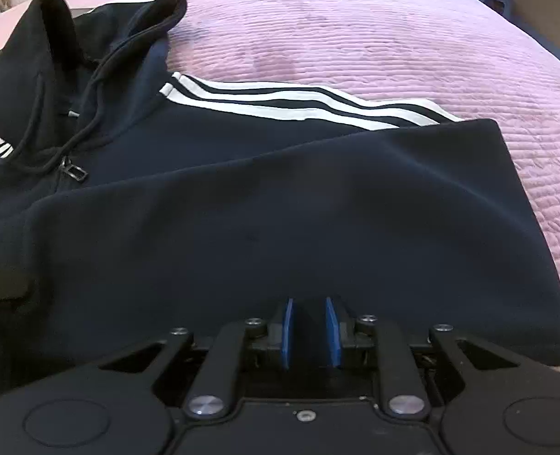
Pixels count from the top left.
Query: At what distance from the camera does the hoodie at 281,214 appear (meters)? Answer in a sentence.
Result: From the lens, the hoodie at 281,214 is about 0.166m away.
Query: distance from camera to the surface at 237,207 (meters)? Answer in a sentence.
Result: Looking through the camera, the surface at 237,207 is about 0.167m away.
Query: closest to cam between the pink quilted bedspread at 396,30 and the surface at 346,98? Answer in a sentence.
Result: Depth-wise, of the pink quilted bedspread at 396,30 and the surface at 346,98, the nearer is the surface at 346,98.
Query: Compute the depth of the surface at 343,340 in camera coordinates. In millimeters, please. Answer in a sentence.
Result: The distance between the lens and the surface at 343,340 is 92mm.
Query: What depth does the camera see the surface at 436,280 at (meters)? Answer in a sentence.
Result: From where the picture was taken, the surface at 436,280 is about 0.149m away.
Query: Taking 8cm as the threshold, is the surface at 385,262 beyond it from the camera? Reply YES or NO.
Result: YES.
